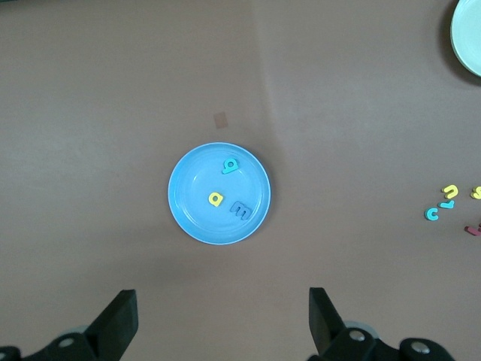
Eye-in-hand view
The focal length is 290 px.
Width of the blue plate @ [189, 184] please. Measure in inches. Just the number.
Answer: 7.8
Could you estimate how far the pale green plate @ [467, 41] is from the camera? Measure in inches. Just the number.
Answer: 21.4
